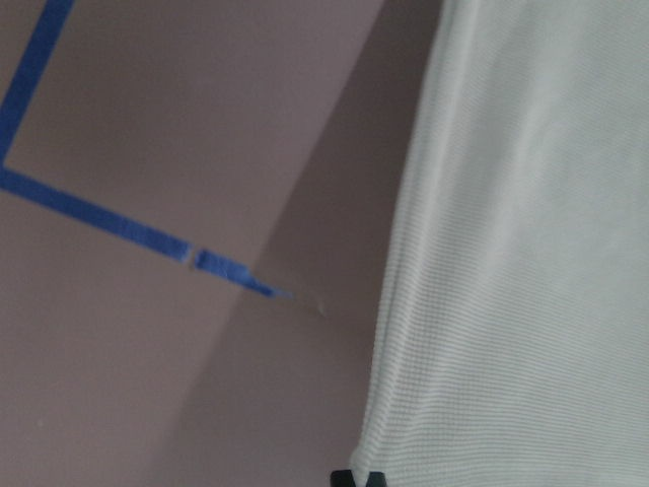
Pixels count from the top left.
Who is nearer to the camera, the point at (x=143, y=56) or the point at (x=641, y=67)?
the point at (x=143, y=56)

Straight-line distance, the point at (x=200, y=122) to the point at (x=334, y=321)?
~11.9 cm

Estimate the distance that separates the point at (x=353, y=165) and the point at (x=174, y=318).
~11.6 cm

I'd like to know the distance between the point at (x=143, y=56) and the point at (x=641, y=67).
~25.6 cm

